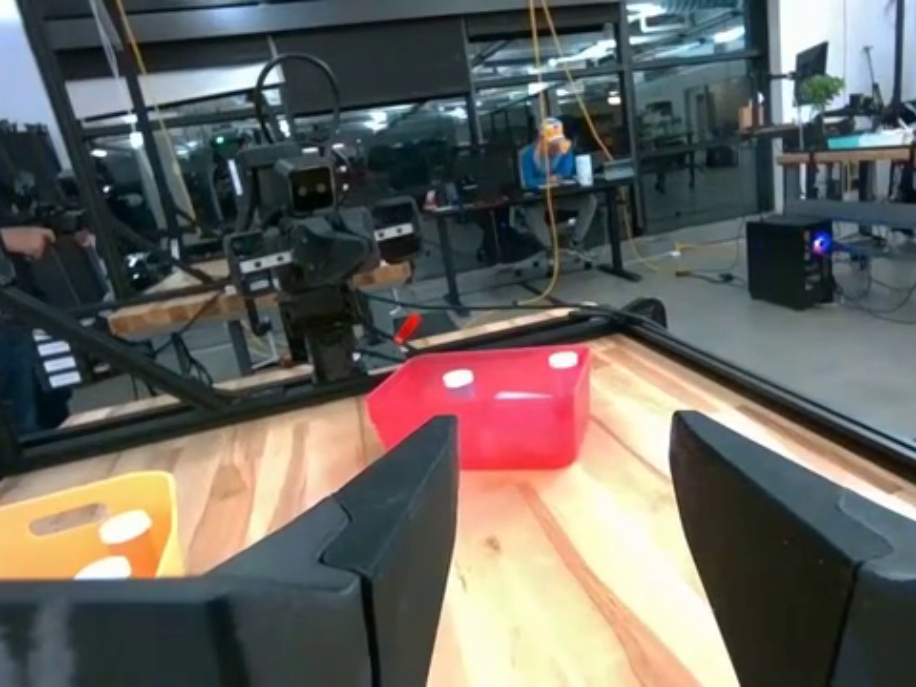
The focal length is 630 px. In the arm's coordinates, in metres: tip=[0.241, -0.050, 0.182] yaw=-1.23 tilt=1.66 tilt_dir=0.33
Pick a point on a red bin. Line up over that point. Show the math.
Red bin: at (483, 405)
Spot straight below the gripper: below the image
Offset right in the image ≈ -0.056 m
Offset up in the image ≈ 0.368 m
Image right, in the arm's axes = (cos(yaw), sin(yaw)) = (cos(-1.23), sin(-1.23)) = (0.334, -0.942)
Image up, in the arm's axes = (-sin(yaw), cos(yaw)) = (0.942, 0.334)
Move = offset right · image right + offset up · image up = -0.056 · (0.334, -0.942) + 0.368 · (0.942, 0.334) = (0.328, 0.176) m
New position = tip + move = (0.241, -0.050) + (0.328, 0.176) = (0.569, 0.126) m
Length of the move = √(0.328² + 0.176²) = 0.372 m
Already lined up (within 0.02 m)? 0.372 ≥ 0.02, so no
